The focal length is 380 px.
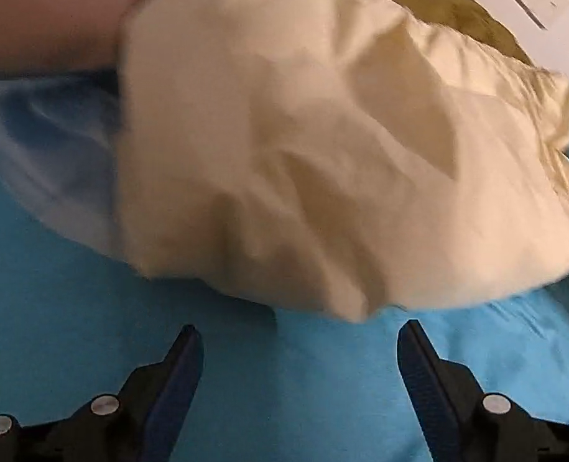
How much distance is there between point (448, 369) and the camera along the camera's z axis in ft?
0.277

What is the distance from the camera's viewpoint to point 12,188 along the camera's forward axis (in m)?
0.147

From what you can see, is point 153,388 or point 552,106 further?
point 552,106

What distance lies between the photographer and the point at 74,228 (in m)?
0.155

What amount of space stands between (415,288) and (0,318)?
0.557 feet

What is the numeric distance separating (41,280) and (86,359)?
0.038 meters

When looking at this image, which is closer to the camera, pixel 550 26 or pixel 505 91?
pixel 505 91

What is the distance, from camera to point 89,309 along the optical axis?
5.53 inches

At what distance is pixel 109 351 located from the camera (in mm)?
135

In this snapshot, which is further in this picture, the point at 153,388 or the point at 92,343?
the point at 92,343

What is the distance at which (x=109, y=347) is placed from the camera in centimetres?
13.6

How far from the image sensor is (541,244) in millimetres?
189

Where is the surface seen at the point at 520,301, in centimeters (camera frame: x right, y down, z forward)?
(18.7, 5.7, 25.9)

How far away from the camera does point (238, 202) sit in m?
0.134

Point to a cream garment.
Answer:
[334,153]

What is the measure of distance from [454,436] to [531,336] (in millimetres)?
237

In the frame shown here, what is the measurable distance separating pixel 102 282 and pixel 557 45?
2.456ft

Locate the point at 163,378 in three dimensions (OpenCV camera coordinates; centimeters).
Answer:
(-3.0, 3.6, 8.5)
